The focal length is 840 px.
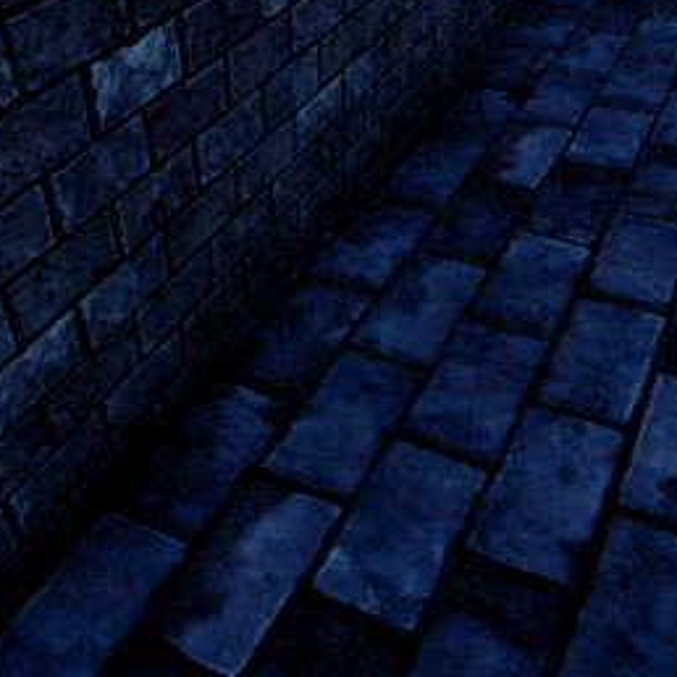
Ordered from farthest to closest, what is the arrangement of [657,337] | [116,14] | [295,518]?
[657,337], [295,518], [116,14]

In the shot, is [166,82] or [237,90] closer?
[166,82]

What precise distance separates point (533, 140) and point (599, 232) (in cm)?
66

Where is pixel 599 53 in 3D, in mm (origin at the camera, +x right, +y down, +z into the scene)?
(1179, -1316, 4033)

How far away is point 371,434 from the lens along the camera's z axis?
2173 mm

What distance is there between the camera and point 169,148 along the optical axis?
190cm

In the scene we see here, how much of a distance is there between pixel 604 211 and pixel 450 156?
621 mm

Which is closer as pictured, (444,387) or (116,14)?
(116,14)

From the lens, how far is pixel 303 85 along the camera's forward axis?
2424 millimetres

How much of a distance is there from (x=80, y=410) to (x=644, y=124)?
8.64 ft

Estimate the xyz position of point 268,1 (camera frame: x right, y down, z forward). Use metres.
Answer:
(-0.19, -0.85, 2.12)

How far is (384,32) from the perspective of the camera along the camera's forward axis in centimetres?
287

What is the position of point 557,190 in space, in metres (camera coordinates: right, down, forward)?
(0.77, -0.54, 3.14)

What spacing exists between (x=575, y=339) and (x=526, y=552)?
78 cm

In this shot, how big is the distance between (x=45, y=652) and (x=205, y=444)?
0.65m

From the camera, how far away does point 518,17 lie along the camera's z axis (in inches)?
174

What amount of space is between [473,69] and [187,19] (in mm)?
2380

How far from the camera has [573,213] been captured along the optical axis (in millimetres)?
3011

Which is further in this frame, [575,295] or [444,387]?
[575,295]

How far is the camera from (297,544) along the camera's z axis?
75.6 inches

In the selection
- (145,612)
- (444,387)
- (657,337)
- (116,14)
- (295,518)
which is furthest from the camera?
(657,337)

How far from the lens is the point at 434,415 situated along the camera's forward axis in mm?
2234

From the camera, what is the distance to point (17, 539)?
177cm
